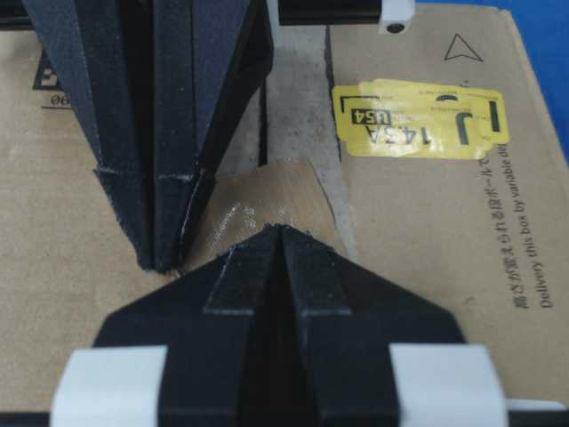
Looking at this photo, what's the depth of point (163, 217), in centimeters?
Around 14.9 centimeters.
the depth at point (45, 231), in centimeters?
Somewhere near 17.4 centimeters.
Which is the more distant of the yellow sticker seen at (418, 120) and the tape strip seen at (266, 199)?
Looks like the yellow sticker.
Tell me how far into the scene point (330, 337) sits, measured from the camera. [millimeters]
Maybe 92 millimeters.
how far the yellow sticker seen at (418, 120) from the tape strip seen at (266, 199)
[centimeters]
It's about 6.5 centimeters.
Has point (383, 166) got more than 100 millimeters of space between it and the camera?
yes
